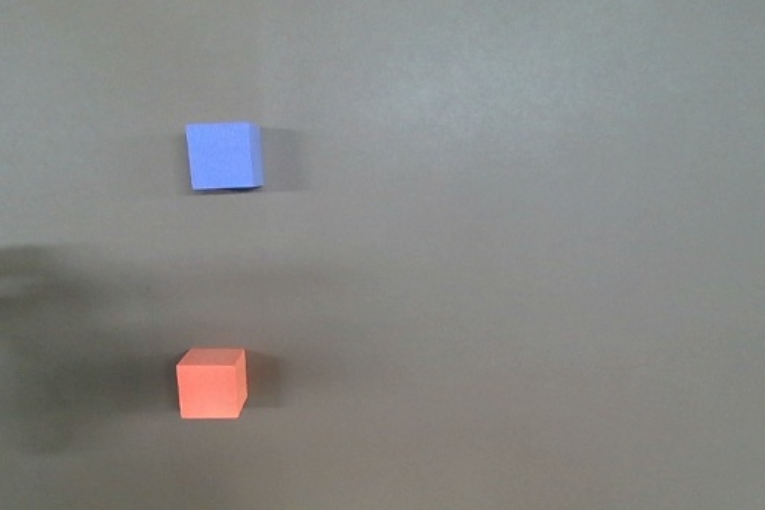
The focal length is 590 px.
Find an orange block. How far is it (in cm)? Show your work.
Pixel: (210, 374)
Opposite edges: (211, 349), (211, 418)
Apparent span = 418 - 349 = 69 px
Actual span ≈ 7.5 cm
Depth = focal length × actual span / apparent span = 590 × 7.5 / 69 = 64.1 cm
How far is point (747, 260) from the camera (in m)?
0.64
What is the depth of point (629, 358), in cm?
67.2
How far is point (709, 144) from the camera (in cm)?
60.6
